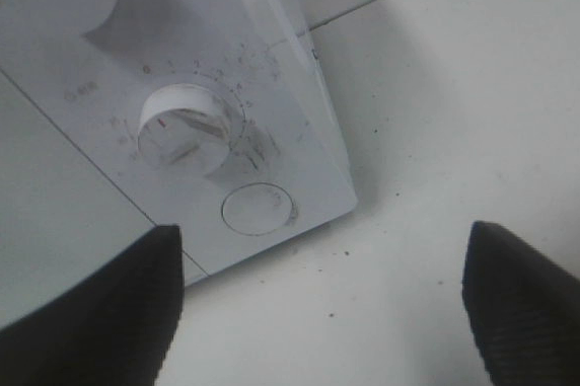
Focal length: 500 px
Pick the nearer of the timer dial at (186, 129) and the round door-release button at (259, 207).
timer dial

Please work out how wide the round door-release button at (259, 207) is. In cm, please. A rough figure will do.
4

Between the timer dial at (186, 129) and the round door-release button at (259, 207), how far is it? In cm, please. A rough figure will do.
7

